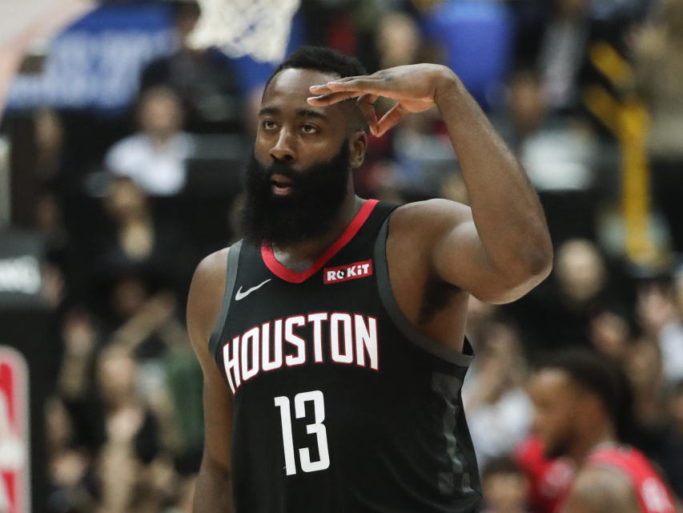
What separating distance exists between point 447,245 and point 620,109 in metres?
18.4

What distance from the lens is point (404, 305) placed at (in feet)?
22.2

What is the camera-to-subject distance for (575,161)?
2381 cm

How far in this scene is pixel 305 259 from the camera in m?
7.22

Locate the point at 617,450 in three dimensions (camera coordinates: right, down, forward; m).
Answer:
(1.07, 0.75, 10.01)

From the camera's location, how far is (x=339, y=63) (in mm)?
7234

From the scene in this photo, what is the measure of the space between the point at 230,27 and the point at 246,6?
0.41 m

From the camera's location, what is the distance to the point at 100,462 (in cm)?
1803

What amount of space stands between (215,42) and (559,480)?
21.3ft

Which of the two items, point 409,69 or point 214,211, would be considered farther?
point 214,211

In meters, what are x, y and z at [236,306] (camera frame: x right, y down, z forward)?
(-0.29, 0.14, 7.26)

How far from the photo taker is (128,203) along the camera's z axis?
20.1 meters

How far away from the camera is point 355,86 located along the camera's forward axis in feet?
21.0

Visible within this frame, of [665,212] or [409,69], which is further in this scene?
[665,212]

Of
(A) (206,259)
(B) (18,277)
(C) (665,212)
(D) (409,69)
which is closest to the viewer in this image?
(D) (409,69)

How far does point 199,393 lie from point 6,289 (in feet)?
20.8

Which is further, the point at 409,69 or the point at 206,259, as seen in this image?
the point at 206,259

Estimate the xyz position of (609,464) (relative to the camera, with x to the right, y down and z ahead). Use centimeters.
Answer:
(101, 78, 974)

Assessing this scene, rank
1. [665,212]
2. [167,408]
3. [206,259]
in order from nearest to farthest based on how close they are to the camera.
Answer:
1. [206,259]
2. [167,408]
3. [665,212]

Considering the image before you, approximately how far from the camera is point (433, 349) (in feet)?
22.1

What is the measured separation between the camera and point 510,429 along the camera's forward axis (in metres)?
18.3

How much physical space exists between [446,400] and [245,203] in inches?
36.8

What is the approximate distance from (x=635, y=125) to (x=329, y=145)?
57.6ft
